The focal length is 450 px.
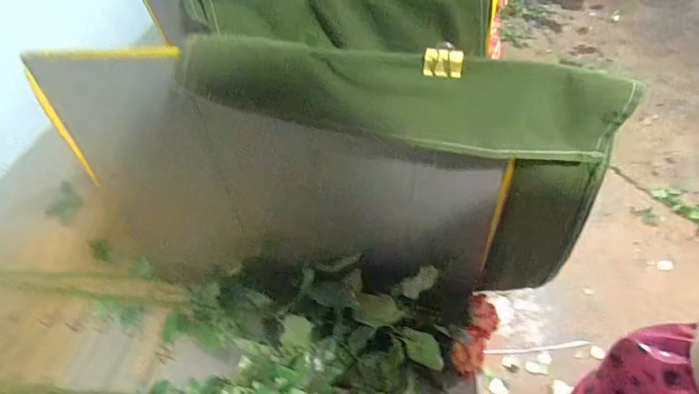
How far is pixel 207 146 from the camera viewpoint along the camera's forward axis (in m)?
0.515

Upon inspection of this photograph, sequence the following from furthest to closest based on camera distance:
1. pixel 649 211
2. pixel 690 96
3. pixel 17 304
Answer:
pixel 690 96
pixel 649 211
pixel 17 304

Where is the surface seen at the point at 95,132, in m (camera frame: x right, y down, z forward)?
(-0.289, -0.073, 0.507)

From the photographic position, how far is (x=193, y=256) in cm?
65.0

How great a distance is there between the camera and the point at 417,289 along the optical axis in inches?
21.70

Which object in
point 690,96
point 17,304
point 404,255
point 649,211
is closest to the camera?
point 404,255

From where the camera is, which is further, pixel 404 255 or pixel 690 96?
pixel 690 96

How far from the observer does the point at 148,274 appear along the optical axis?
0.704 meters

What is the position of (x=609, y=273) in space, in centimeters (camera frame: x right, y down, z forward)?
(84.9, 24.9, 145.9)

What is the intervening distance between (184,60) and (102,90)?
10.5cm

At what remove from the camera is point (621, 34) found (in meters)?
2.284

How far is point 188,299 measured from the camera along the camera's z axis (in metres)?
0.684

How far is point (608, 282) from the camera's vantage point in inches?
57.07

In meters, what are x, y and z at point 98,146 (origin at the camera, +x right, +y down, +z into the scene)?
(-0.294, -0.059, 0.523)

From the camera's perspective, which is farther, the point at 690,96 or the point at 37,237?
the point at 690,96

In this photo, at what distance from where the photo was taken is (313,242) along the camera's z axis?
2.027ft

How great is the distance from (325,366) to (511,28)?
2.402 metres

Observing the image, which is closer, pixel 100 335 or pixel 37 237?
pixel 100 335

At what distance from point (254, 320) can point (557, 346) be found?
1.071m

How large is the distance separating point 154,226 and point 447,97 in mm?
433

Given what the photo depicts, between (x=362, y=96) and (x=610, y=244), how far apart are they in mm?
1403

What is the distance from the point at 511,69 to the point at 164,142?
0.377 m

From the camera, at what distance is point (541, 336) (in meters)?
1.394
